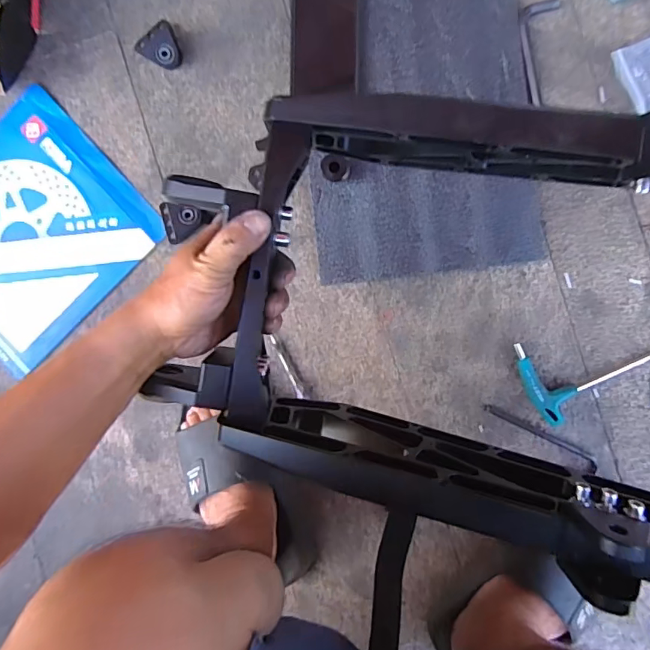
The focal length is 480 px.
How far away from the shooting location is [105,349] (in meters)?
0.322

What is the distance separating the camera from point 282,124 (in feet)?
1.039

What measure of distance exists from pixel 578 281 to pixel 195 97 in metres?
0.483

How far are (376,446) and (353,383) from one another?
20.2cm

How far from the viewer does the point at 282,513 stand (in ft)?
1.906

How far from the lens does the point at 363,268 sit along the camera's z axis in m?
0.543

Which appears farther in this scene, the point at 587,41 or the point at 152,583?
the point at 587,41

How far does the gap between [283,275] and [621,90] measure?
417 millimetres

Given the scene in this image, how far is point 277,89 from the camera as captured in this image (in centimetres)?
54.2

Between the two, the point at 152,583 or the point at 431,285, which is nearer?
the point at 152,583

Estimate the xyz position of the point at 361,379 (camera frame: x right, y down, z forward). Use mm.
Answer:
(45, 61, 562)

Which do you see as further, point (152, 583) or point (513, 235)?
point (513, 235)

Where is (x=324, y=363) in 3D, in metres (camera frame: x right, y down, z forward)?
(0.002, 0.042, 0.567)

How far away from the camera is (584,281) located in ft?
1.656

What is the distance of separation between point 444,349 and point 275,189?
0.973 feet

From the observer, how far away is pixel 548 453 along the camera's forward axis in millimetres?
529

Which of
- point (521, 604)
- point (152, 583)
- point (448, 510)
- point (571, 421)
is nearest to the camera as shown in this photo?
point (152, 583)

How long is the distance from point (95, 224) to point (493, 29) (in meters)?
0.502

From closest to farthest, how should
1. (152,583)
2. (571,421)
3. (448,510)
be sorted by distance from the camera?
(152,583) < (448,510) < (571,421)

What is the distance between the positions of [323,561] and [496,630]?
20.8 centimetres

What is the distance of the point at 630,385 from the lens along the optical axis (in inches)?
19.90

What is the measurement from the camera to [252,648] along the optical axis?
24.9 centimetres

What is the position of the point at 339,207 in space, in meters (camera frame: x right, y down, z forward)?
(0.018, -0.133, 0.536)
